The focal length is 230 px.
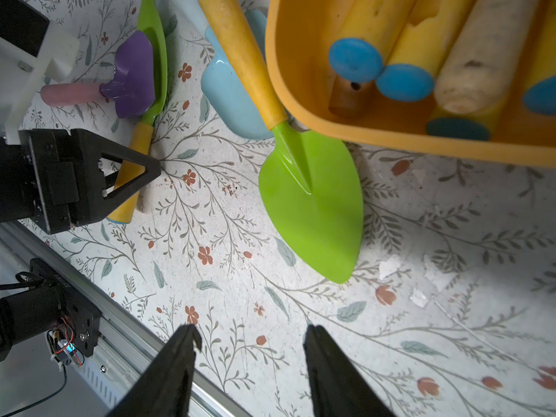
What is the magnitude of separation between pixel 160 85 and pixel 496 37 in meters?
0.246

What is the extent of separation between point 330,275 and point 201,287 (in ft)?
0.432

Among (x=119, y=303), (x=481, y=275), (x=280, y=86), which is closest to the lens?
(x=280, y=86)

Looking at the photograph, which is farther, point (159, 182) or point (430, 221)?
point (159, 182)

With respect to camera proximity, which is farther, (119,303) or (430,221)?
(119,303)

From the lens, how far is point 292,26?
130 mm

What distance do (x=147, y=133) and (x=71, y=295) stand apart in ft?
0.884

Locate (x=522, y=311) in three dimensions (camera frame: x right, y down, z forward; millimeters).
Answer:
(133, 53, 146)

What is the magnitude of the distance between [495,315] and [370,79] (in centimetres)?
14.4

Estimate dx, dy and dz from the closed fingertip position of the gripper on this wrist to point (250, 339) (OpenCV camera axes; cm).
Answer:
(-1.6, 6.2, 11.8)

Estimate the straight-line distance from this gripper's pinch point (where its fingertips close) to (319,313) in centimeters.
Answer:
10.5

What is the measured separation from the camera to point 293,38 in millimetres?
133

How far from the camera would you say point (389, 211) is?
0.166 metres

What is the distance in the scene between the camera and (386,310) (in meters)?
0.171

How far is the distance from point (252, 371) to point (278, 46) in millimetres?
237

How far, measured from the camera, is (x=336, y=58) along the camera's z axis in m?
0.113

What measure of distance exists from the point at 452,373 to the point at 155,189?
0.930 ft

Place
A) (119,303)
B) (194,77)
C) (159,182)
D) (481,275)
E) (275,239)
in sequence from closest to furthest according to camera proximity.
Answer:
(481,275)
(275,239)
(194,77)
(159,182)
(119,303)

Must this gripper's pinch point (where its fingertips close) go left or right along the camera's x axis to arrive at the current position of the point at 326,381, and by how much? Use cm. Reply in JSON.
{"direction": "right", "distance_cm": 2.5}

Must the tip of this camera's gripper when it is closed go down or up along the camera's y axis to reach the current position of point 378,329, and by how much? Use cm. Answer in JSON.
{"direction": "down", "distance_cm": 3.0}

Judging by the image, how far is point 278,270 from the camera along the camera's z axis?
19.9cm

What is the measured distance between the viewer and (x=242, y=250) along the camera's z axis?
21.1cm

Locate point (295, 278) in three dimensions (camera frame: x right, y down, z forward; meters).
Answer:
(0.013, 0.053, 0.194)

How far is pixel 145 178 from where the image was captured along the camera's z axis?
0.217m

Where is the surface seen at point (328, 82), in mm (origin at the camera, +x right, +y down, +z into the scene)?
(33, -80, 164)

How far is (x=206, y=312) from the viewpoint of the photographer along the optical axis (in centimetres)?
23.1
